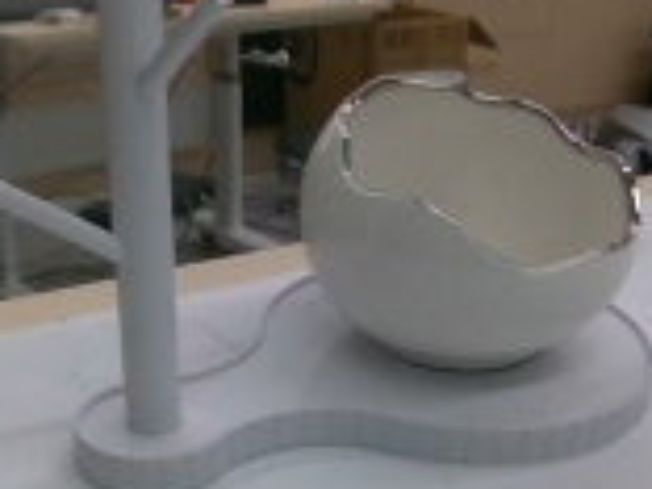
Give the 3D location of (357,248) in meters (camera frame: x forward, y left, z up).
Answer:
(0.345, -0.011, -0.002)

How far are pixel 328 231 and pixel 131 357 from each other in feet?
0.304

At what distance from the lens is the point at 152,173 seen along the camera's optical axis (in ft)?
0.940

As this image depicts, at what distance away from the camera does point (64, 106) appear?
2.214 m

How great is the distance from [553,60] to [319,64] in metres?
1.171

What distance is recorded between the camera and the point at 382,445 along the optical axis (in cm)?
33.6

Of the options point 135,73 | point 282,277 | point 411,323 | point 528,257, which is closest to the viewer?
point 135,73

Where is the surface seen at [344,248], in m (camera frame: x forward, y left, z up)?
(0.350, -0.006, -0.002)

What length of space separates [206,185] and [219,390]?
1.954 m

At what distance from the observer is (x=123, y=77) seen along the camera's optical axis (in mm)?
275

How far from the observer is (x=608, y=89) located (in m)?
3.458

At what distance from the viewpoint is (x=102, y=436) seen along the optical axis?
312 mm

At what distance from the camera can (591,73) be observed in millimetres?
3392

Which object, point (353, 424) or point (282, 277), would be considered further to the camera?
point (282, 277)

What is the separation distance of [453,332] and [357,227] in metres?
0.053

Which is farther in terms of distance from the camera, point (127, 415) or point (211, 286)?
point (211, 286)

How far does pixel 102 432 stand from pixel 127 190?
91 millimetres

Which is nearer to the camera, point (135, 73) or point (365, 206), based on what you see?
point (135, 73)

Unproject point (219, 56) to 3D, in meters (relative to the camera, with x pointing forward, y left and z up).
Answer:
(2.056, 0.243, 0.420)

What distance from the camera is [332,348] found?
385mm

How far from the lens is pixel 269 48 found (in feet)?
7.873

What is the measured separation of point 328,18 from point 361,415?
1507 millimetres

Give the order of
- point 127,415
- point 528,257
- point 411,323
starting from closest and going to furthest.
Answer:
1. point 127,415
2. point 411,323
3. point 528,257
